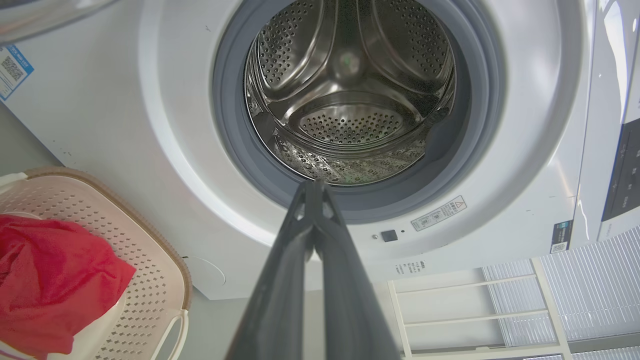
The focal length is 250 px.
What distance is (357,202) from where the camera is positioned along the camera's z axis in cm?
41.3

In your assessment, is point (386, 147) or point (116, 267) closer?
point (116, 267)

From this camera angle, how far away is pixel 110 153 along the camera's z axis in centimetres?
36.5

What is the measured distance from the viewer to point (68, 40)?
27.7cm

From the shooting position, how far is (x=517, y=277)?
69.76 inches

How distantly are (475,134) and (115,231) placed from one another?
53.6cm

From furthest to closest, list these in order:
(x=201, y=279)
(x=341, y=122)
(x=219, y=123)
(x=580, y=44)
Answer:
(x=341, y=122)
(x=201, y=279)
(x=219, y=123)
(x=580, y=44)

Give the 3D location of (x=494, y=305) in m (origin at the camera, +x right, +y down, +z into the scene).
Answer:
(1.389, 1.043, 1.908)

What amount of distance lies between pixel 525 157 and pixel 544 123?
0.046 m

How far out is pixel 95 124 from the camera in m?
0.340

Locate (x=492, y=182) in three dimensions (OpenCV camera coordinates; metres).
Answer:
(0.234, 0.012, 0.330)

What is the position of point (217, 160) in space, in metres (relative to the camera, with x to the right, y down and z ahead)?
(-0.152, -0.019, 0.372)

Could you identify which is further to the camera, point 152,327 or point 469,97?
point 152,327

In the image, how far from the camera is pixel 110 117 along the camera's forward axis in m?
0.329

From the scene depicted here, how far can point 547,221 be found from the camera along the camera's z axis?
33.6 centimetres

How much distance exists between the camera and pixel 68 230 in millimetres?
362

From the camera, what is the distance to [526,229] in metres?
0.347

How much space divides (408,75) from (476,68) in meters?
0.384

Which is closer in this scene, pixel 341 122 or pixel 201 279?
pixel 201 279

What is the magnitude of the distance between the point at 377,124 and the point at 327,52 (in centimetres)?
24.3

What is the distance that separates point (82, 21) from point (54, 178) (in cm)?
19.6

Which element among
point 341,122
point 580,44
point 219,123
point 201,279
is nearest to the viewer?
point 580,44

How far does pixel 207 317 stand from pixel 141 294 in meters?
0.216
